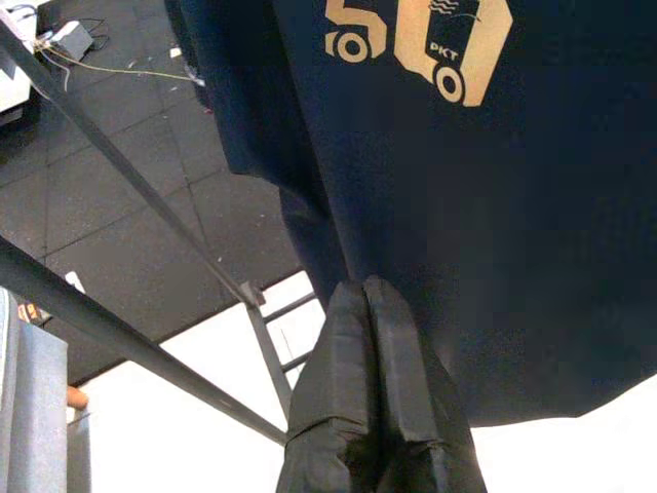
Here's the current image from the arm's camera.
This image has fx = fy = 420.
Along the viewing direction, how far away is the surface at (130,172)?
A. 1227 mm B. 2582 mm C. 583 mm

C

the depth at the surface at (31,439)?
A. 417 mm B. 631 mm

B

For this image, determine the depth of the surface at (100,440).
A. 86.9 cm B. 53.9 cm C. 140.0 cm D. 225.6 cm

A

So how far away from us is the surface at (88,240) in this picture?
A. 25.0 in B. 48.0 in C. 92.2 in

B

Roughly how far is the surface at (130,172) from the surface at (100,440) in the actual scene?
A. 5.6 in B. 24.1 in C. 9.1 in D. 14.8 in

B

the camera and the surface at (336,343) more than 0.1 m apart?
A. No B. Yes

A

